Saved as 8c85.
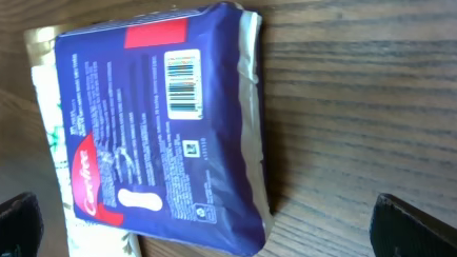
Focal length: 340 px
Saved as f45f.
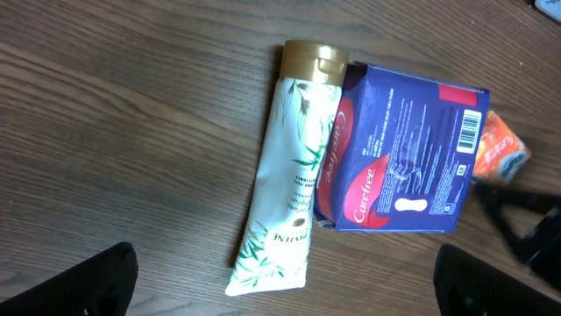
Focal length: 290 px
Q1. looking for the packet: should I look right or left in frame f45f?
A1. right

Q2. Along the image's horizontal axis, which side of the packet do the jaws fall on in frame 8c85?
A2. right

